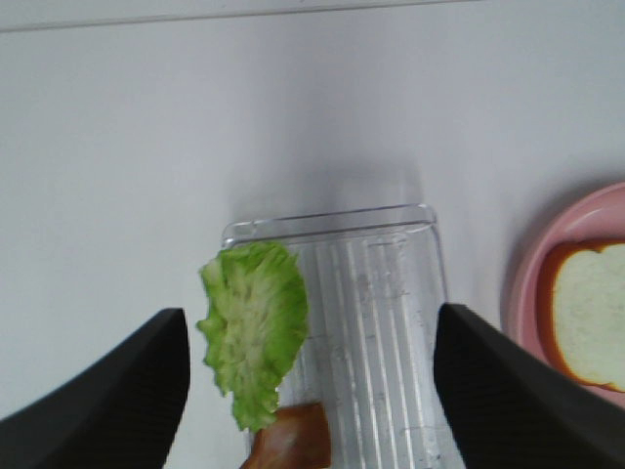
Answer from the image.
Tell me which is closer to the gripper: the green lettuce leaf at [255, 327] or the white bread slice at [582, 312].
green lettuce leaf
Along the gripper's axis, how far is the pink plate at [598, 217] ahead of the jaws, in millimetres? Digits only.
216
Looking at the image, is the pink plate at [598, 217] situated on the gripper's left or right?
right
